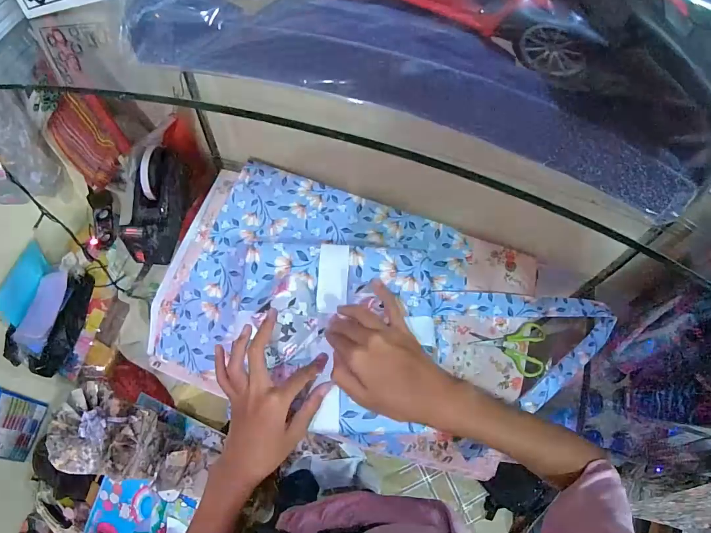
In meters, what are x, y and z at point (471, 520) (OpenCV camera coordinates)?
(0.467, 0.944, 1.268)

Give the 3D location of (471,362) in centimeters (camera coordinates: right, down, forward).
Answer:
(15.6, 12.6, 51.6)

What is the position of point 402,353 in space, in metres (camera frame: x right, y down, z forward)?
(0.042, 0.075, 0.343)

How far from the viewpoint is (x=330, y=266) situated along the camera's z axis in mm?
461

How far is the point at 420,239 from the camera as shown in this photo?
1.880ft

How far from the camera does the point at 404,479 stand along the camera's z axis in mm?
1317

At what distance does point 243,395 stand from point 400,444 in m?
0.236

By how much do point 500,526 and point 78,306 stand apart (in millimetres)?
1599

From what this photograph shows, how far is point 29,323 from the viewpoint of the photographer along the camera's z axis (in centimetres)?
83.6

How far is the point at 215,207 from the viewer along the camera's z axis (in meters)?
0.577

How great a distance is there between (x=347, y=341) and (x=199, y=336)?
235 millimetres

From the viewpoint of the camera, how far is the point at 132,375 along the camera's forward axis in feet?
3.851

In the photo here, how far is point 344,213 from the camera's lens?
58.6 centimetres

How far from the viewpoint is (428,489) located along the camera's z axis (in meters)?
1.297

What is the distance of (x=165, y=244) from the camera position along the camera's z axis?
1.741 feet
